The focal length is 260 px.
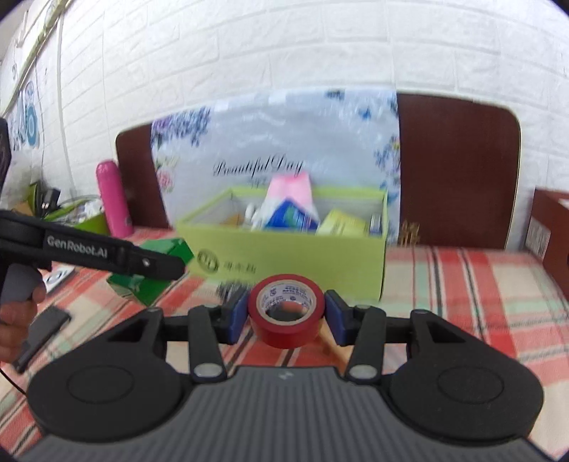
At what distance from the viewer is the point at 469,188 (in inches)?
13.24

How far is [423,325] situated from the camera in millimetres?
76

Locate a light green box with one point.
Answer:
[285,263]

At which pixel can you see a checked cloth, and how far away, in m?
[462,284], 0.284 m

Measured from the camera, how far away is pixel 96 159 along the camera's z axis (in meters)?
0.63

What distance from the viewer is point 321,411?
4.4 centimetres

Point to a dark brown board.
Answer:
[459,171]

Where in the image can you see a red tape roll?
[286,313]

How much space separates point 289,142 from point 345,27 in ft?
0.72

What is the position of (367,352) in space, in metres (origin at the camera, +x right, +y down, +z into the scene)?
(0.023, 0.034, 0.065)

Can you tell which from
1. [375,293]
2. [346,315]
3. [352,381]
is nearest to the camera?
[352,381]

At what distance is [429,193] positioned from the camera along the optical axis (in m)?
0.36

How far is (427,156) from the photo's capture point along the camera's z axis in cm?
34.6

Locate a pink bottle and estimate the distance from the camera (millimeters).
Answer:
[112, 199], 540 millimeters

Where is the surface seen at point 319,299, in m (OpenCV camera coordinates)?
(0.017, 0.034, 0.125)

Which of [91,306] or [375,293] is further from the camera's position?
[91,306]

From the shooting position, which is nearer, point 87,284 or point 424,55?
point 424,55

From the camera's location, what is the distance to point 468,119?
0.30 meters

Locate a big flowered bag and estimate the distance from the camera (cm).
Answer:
(285, 142), 41.4 cm

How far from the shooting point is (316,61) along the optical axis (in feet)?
1.19

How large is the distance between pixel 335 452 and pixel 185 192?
547 mm

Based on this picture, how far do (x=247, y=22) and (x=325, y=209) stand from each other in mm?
366

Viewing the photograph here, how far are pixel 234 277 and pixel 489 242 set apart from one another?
0.42 m
